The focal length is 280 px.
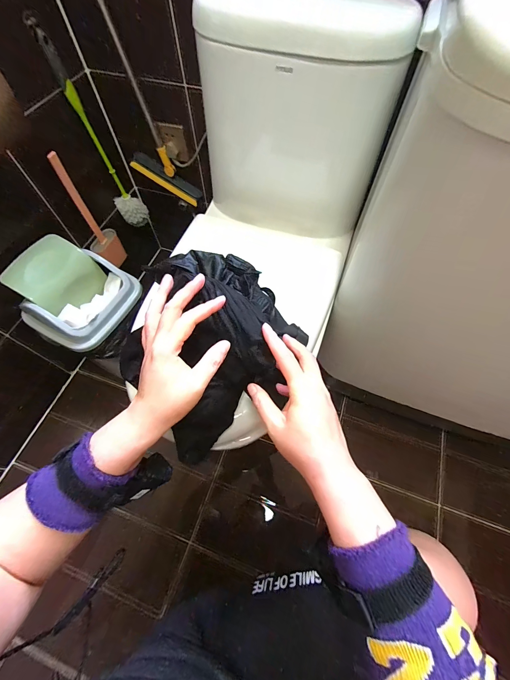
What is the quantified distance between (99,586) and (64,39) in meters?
1.04

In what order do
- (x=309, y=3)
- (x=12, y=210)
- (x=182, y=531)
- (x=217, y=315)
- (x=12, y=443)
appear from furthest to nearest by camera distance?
(x=12, y=443) > (x=182, y=531) > (x=12, y=210) > (x=309, y=3) > (x=217, y=315)

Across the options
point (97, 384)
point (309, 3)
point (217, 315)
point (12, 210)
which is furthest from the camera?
point (97, 384)

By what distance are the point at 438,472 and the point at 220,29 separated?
111.7 cm

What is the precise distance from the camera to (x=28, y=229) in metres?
0.64

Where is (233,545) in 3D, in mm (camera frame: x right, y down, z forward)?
(-76, 724, 994)

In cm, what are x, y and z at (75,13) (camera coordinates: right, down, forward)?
(-37.6, -68.4, 59.1)

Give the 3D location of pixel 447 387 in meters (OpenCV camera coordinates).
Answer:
(0.600, 0.149, 0.880)

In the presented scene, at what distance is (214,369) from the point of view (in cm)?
28.9

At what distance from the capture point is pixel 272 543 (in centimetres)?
97.9

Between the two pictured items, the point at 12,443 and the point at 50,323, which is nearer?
the point at 50,323

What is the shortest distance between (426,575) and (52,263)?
795mm

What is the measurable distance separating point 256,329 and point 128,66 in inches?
27.27

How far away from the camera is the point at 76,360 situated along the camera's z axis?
0.95 meters

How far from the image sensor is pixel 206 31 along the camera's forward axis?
1.453 ft

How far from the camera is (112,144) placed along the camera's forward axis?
768mm

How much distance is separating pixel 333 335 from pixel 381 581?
838mm

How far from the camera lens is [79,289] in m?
0.68

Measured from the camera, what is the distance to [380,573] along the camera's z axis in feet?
0.69

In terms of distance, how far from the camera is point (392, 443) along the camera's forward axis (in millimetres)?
935

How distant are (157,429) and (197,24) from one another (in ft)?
1.95
